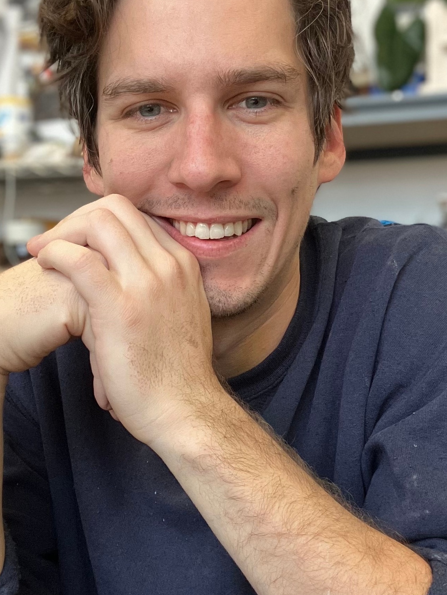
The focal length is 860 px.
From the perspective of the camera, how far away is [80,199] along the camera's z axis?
2437mm

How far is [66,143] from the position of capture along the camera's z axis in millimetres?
2191

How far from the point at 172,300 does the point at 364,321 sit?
210mm

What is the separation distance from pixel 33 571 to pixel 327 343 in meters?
0.37

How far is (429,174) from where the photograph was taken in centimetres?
222

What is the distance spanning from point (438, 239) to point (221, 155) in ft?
0.77

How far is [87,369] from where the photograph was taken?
875mm

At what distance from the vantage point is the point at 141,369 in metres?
0.67

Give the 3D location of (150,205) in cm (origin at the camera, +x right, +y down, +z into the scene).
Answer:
(-7, -9, 86)

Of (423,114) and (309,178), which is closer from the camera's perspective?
(309,178)

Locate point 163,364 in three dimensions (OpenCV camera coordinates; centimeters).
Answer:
(-5, 5, 67)

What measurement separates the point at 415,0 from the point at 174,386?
5.51 ft

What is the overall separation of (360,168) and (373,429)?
1548 millimetres

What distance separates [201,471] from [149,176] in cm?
33

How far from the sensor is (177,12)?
83 cm

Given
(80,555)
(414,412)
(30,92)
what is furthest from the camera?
(30,92)

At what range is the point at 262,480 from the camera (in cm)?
63

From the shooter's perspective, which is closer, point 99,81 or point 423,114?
point 99,81

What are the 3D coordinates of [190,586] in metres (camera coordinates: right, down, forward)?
(-0.03, 0.26, 0.79)

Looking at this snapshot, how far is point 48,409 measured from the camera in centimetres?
88

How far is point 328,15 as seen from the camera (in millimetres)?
960

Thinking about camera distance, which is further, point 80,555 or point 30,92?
point 30,92

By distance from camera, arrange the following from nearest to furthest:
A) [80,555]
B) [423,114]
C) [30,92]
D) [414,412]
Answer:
[414,412], [80,555], [423,114], [30,92]
